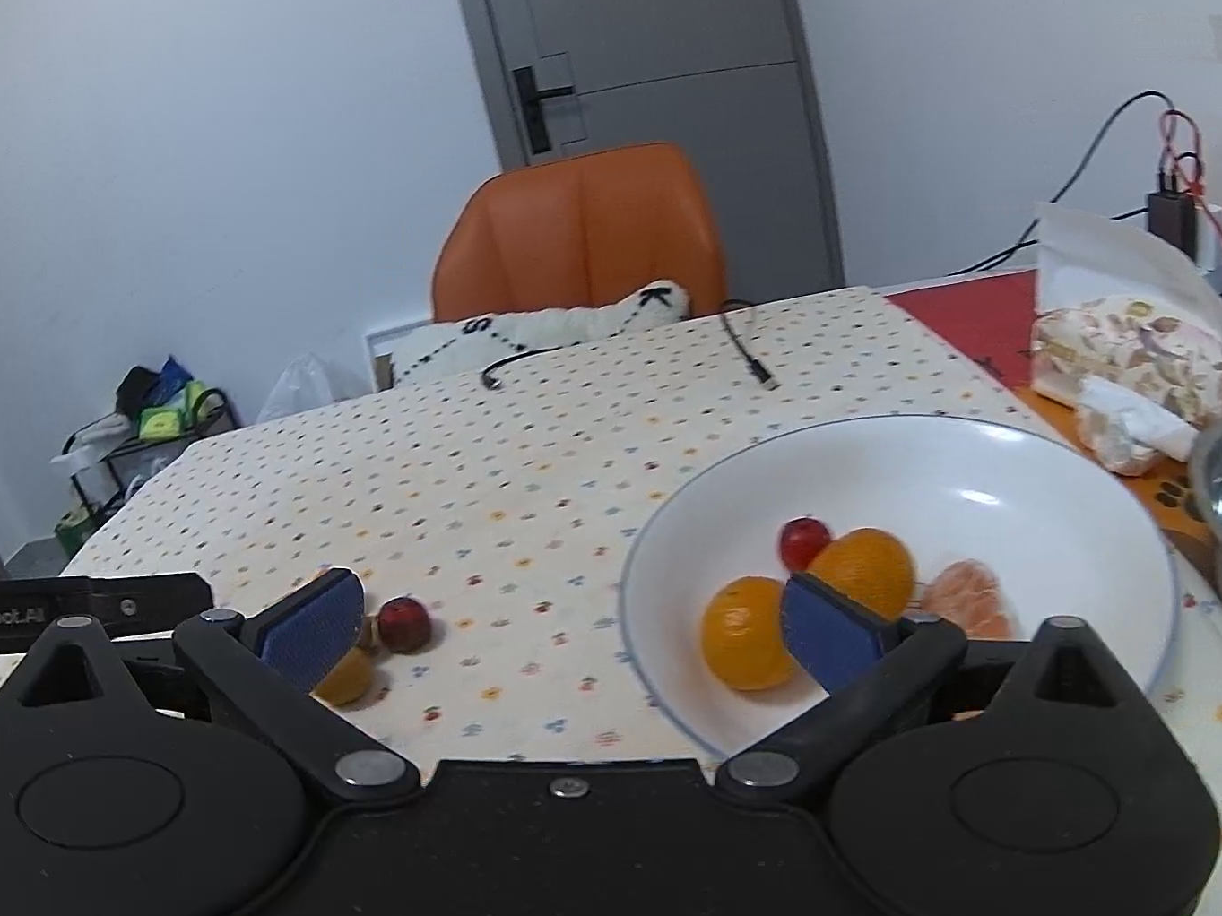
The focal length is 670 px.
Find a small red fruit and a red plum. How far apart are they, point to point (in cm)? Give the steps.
Small red fruit: at (804, 539), depth ≈ 25.4 cm
Red plum: at (403, 621), depth ≈ 27.8 cm
Offset across the image ≈ 17.1 cm
Depth offset = 27.8 - 25.4 = 2.4 cm
Straight-line distance = √(offset across the image² + depth offset²) = √(17.1² + 2.4²) = 17.3 cm
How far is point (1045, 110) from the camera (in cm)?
73.6
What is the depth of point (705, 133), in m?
1.646
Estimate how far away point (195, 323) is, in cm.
180.2
